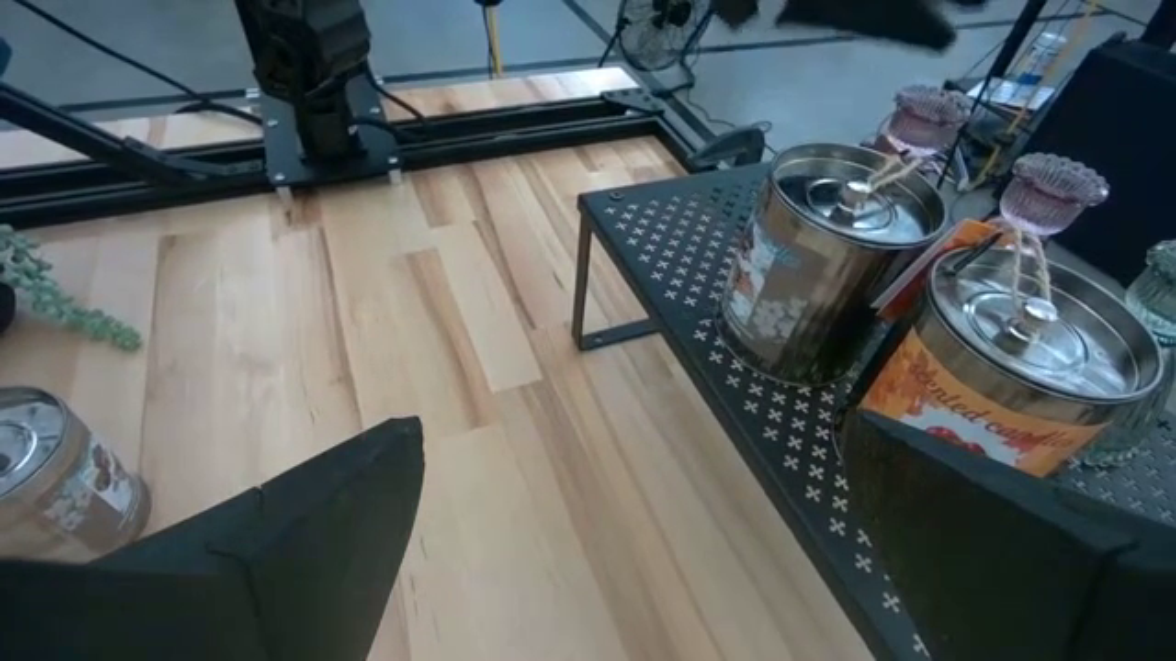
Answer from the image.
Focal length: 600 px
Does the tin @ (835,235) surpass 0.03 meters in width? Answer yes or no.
Yes.
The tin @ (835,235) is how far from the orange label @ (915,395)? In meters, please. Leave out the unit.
0.067
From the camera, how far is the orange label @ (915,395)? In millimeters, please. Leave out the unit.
218
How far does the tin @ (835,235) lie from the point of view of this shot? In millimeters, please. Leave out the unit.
232
